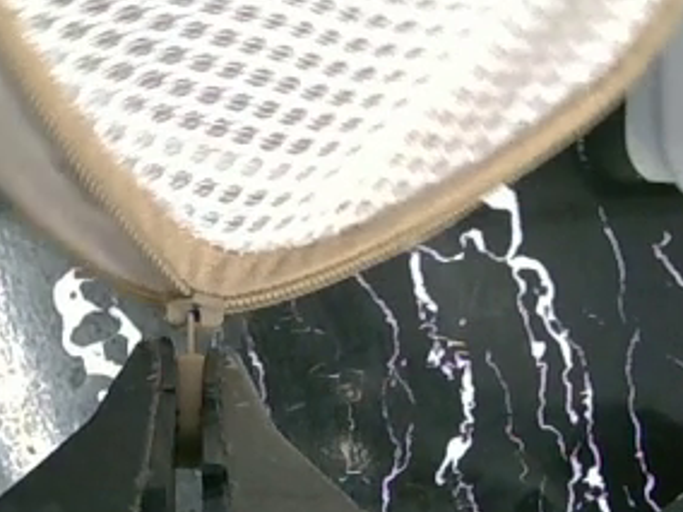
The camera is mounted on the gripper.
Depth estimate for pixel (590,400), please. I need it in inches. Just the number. 16.9
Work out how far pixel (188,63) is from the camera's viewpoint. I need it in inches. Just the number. 5.8
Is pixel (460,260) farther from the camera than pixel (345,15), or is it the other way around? pixel (460,260)
